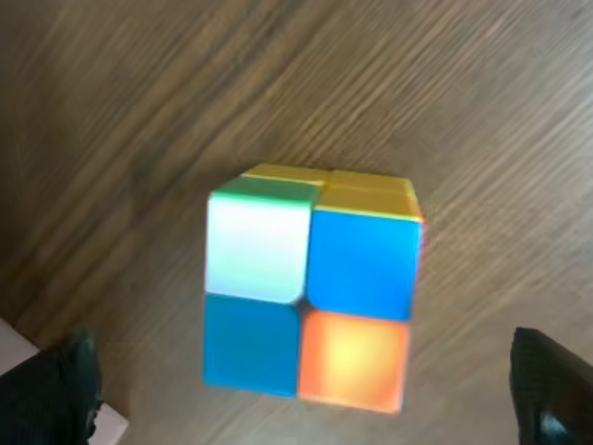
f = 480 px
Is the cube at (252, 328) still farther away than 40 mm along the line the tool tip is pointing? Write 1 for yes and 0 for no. 0
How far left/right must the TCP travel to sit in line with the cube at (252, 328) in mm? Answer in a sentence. Relative to the jaws, the side-to-side position of the cube at (252, 328) is 9 mm left.
